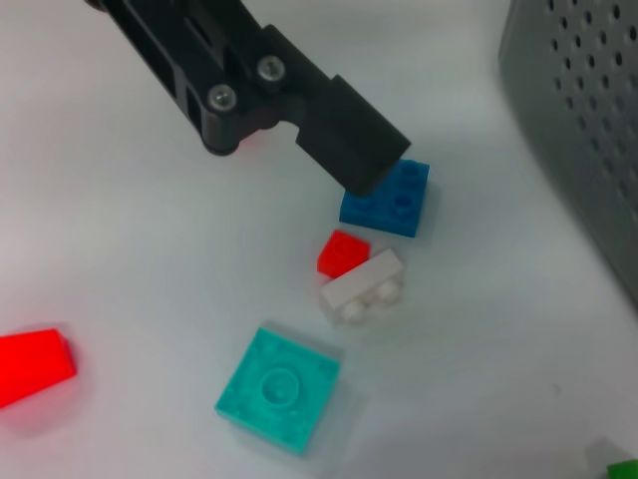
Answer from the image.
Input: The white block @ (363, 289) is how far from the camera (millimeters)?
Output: Around 216 millimeters
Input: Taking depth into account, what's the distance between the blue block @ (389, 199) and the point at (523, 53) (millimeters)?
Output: Around 78 millimeters
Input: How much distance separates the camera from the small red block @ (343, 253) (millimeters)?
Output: Around 227 millimeters
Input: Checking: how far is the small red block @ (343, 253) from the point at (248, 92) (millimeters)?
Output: Around 100 millimeters
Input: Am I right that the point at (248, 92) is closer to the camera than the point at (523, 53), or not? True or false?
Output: True
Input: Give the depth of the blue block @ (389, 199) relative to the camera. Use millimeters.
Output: Around 240 millimeters
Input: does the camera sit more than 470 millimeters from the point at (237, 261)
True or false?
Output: False
